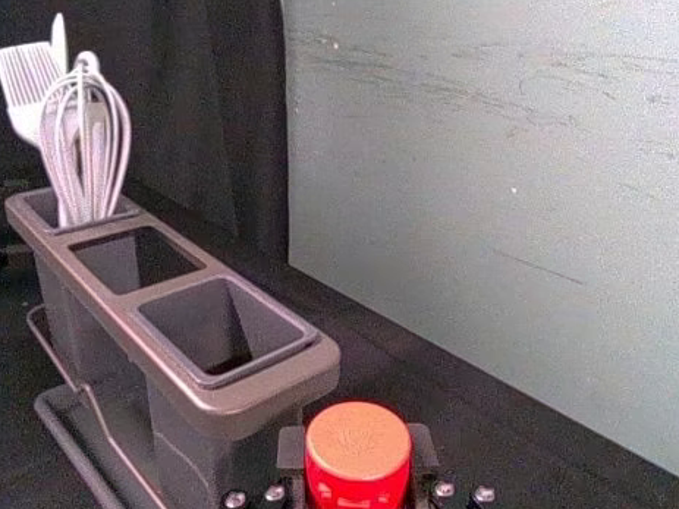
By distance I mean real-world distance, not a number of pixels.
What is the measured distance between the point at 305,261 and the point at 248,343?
82.2cm

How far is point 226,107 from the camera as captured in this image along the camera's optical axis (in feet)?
3.129

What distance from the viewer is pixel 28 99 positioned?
293 millimetres

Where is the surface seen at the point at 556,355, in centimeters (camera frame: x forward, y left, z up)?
(77.0, -28.3, -13.2)

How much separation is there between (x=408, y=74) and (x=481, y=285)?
0.309m

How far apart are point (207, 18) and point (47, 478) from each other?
0.729 metres

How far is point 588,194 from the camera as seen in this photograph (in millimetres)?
671

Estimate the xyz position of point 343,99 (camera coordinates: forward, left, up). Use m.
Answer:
(0.884, -0.006, 0.240)

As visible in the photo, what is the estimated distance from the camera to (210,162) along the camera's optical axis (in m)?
0.995

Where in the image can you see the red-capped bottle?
(358, 470)

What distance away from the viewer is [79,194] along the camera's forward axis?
299 millimetres

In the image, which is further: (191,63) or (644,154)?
(191,63)

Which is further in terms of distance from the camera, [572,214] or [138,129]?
[138,129]

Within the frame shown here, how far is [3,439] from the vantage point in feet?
1.230

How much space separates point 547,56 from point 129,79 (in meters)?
0.603

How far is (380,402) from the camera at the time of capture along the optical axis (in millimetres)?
433

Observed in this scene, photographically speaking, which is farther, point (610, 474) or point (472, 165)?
point (472, 165)

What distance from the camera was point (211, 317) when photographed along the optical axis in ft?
0.855
